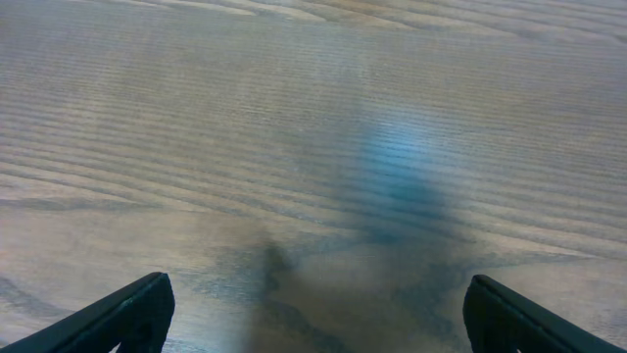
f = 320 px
Estimate the distance from the camera to the surface at x=139, y=292.
A. 0.079 m
B. 0.150 m

A

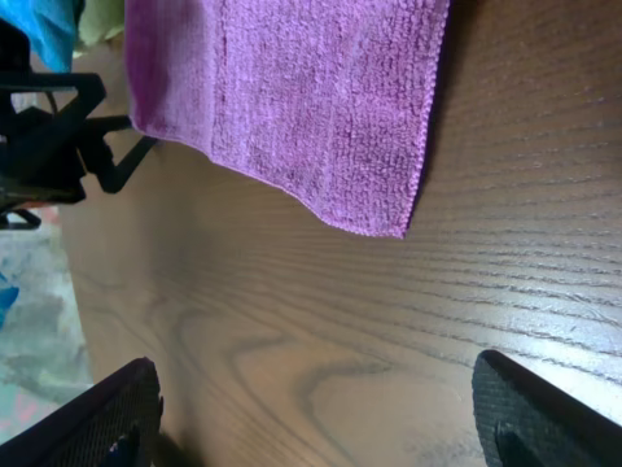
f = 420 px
Estimate the distance from the camera to the surface at x=3, y=440.
A. 2.987 m
B. 1.039 m
C. 0.613 m
D. 1.762 m

B

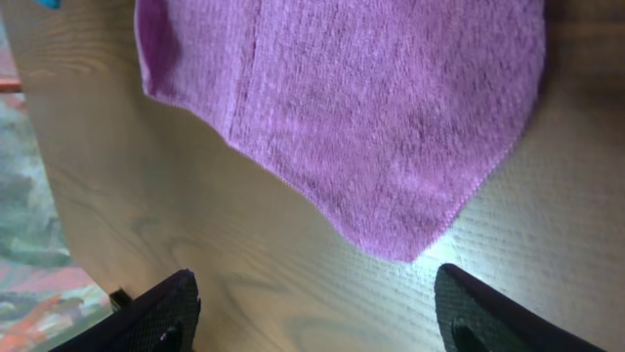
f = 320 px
Estimate the distance from the camera to the surface at x=562, y=315.
A. 0.198 m
B. 0.139 m

B

